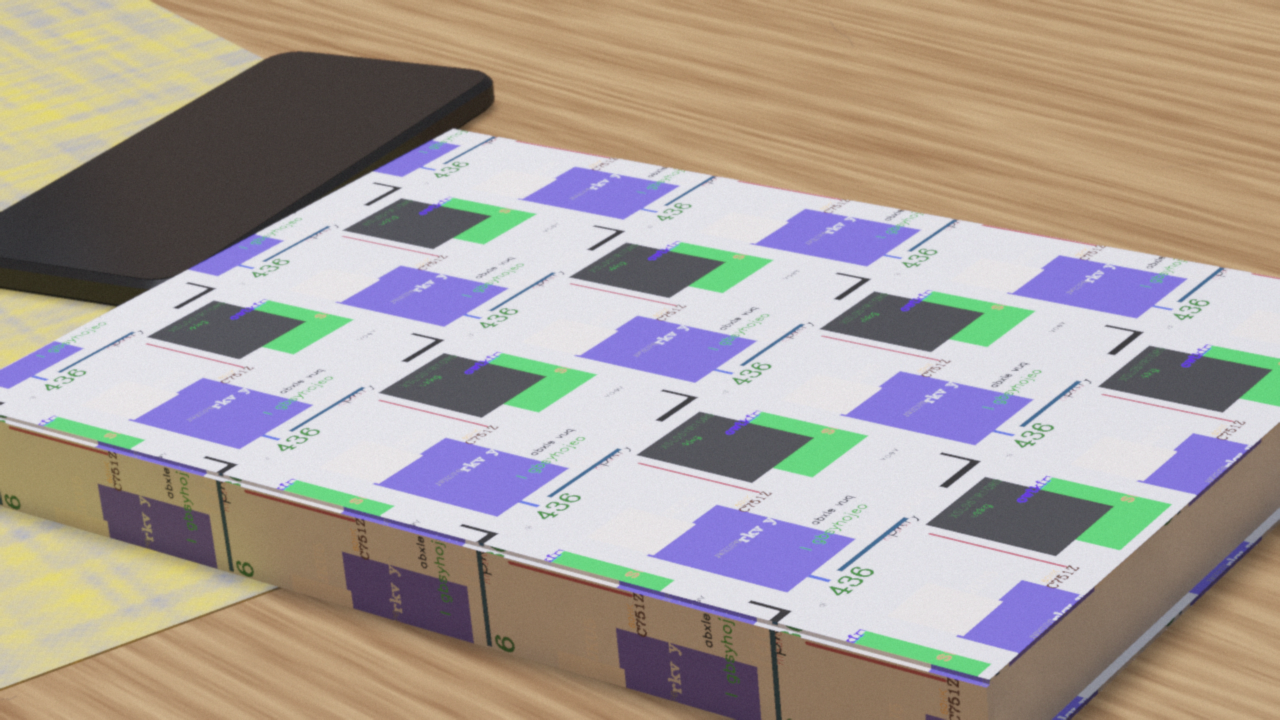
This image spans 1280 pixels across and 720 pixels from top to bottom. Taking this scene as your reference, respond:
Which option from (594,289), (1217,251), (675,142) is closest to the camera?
(594,289)

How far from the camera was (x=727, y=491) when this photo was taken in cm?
61.6

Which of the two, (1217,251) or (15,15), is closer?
(1217,251)

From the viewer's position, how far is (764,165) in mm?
828

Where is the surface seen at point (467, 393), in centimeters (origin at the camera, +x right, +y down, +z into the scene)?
(-3.5, 0.7, 66.6)

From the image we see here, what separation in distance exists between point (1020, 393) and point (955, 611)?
8.7cm

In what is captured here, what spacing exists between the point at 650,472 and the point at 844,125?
24.2 cm

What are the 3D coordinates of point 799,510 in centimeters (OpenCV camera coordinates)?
(2.9, 2.8, 60.7)

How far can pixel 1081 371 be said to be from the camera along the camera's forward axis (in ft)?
2.136

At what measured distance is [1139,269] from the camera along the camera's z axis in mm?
694

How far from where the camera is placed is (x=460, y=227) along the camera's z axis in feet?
2.453

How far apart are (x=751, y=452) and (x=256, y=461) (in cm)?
9.7

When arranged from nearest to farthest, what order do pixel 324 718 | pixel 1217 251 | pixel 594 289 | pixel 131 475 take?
pixel 324 718 → pixel 131 475 → pixel 594 289 → pixel 1217 251

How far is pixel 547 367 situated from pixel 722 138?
0.188 metres

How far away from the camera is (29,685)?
2.024ft

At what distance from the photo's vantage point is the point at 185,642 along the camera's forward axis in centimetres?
62.7

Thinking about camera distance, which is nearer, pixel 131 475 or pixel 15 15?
pixel 131 475

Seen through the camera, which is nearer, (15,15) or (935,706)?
(935,706)

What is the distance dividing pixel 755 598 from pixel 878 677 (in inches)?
1.18

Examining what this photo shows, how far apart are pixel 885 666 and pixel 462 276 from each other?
0.641ft

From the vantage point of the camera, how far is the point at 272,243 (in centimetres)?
74.8

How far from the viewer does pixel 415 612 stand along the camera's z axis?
2.042 feet

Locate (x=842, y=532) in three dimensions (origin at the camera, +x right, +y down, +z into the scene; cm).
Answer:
(3.6, 3.1, 59.8)
